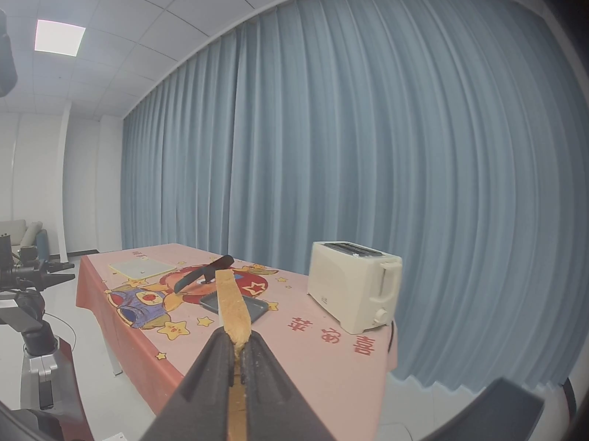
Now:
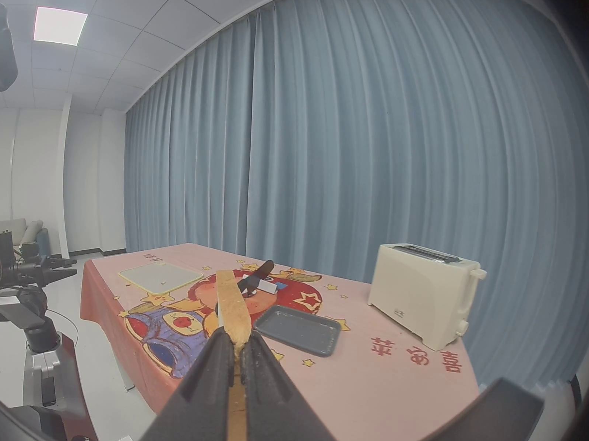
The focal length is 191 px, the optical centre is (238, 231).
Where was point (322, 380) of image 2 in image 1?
hidden
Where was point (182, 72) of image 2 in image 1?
[175, 82]
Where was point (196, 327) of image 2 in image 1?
[158, 301]
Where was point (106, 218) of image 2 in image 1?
[104, 220]
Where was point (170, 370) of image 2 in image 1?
[132, 325]
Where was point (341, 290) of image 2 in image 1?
[289, 282]
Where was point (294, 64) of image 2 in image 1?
[273, 76]
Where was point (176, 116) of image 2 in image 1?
[169, 124]
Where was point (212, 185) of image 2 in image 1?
[200, 190]
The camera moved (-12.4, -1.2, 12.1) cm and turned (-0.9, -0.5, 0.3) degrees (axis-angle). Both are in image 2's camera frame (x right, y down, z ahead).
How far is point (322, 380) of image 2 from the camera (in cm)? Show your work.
In image 1: hidden, so can't triangulate
Depth ≈ 22.0 cm
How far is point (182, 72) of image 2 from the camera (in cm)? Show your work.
In image 1: (175, 82)
Lens distortion: too large to triangulate
Depth ≈ 189.3 cm
